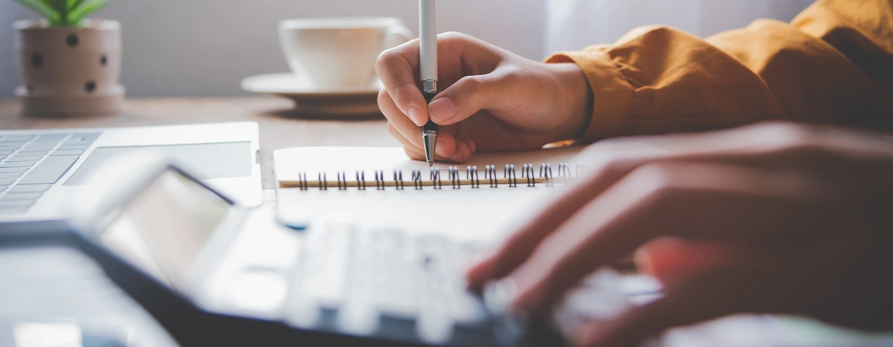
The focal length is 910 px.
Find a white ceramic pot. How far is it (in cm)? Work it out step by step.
Location: (70, 68)
Edges: (19, 63), (120, 73)
Span in pixels = √((120 − 19)² + (73 − 63)²) = 101 px
True span ≈ 8.3 cm
Depth = focal length × true span / span in pixels = 910 × 8.3 / 101 = 74.8 cm
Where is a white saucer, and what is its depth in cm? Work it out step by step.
Location: (316, 95)
Edges: (241, 83), (377, 106)
Span in pixels = √((377 − 241)² + (106 − 83)²) = 138 px
True span ≈ 11.3 cm
Depth = focal length × true span / span in pixels = 910 × 11.3 / 138 = 74.5 cm
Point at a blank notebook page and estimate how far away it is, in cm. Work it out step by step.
Location: (423, 202)
Edges: (279, 189), (589, 167)
Span in pixels = √((589 − 279)² + (189 − 167)²) = 311 px
True span ≈ 15.5 cm
Depth = focal length × true span / span in pixels = 910 × 15.5 / 311 = 45.4 cm
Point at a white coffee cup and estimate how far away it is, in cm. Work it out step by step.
Location: (339, 47)
Edges: (284, 53), (411, 38)
Span in pixels = √((411 − 284)² + (53 − 38)²) = 128 px
True span ≈ 10.4 cm
Depth = focal length × true span / span in pixels = 910 × 10.4 / 128 = 73.9 cm
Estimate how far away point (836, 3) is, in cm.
63.7
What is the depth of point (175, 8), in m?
0.913
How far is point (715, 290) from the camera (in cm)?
31.2
